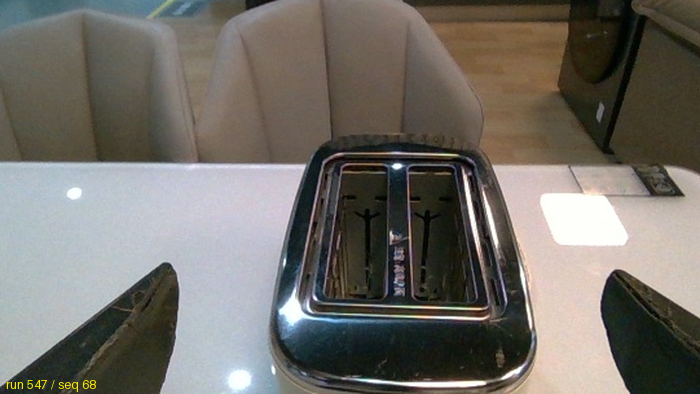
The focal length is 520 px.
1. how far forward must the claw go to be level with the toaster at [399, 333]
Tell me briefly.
12.2 centimeters.
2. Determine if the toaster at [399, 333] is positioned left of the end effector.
No.
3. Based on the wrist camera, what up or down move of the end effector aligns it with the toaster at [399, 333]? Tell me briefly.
Should be 14.8 centimeters down.
